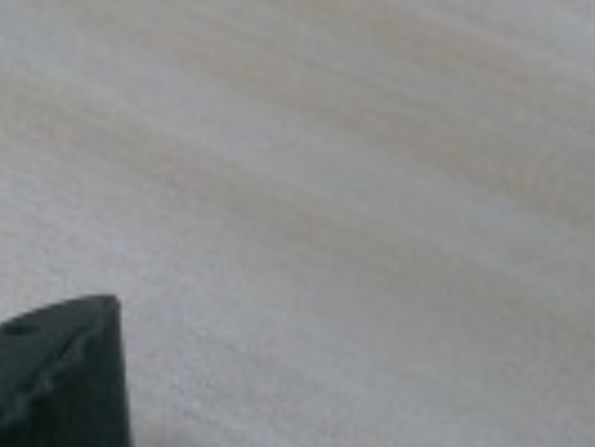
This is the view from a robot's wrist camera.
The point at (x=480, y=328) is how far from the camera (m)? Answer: 0.112
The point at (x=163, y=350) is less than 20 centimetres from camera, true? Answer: yes
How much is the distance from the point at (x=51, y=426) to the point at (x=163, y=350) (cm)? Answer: 3.8
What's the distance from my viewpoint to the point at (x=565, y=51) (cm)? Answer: 13.2
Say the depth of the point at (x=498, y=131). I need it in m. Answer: 0.126
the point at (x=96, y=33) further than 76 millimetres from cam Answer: yes
